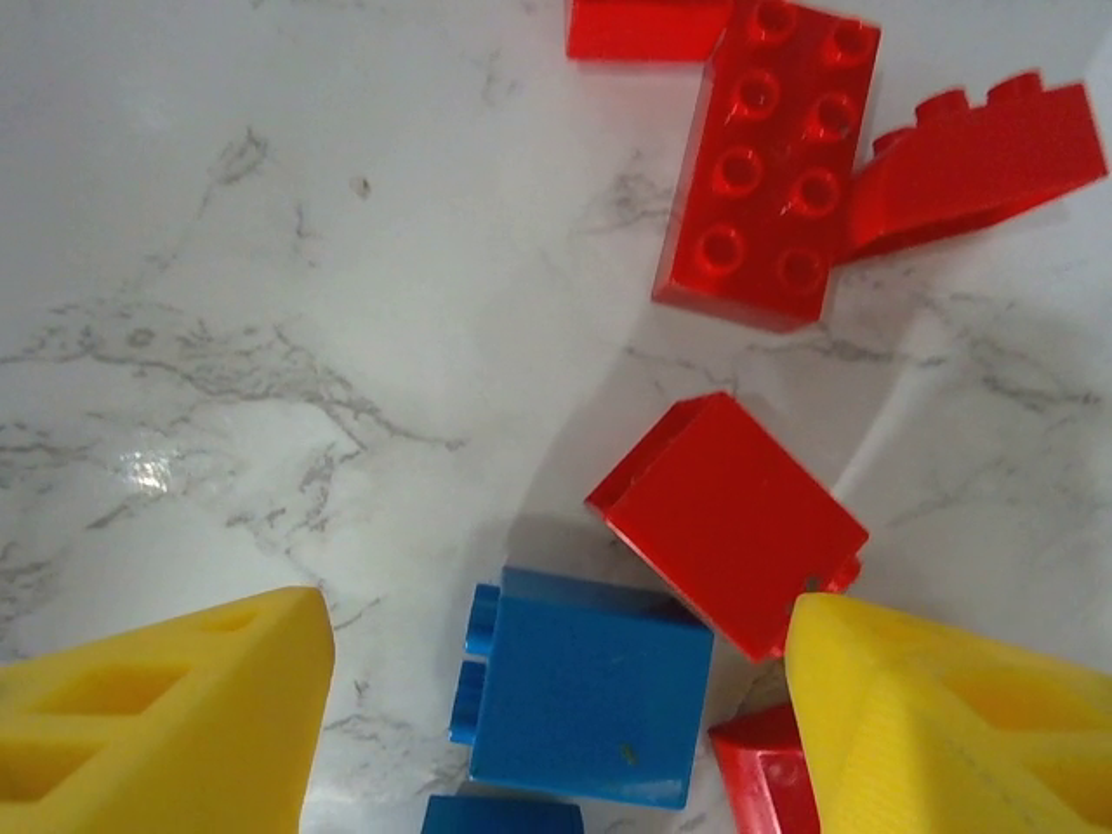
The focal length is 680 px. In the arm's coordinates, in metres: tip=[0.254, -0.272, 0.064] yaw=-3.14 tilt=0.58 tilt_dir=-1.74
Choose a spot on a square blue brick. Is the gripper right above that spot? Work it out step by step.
Square blue brick: pixel (591, 704)
Spot straight below the gripper: (546, 591)
Gap right in the picture ≈ 0.008 m
Gap up in the picture ≈ -0.019 m
Picture right, in the arm's axes = (cos(yaw), sin(yaw)) = (cos(-3.14), sin(-3.14)) = (-1.000, -0.002)
Picture up, in the arm's axes = (-sin(yaw), cos(yaw)) = (0.002, -1.000)
Move = gap right · picture right + gap up · picture up = 0.008 · (-1.000, -0.002) + (-0.019) · (0.002, -1.000) = (-0.008, 0.019) m
New position = tip + move = (0.254, -0.272) + (-0.008, 0.019) = (0.246, -0.253) m
Length of the move = √((-0.008)² + 0.019²) = 0.021 m
Lined up (within 0.02 m)? 0.021 ≥ 0.02, so no
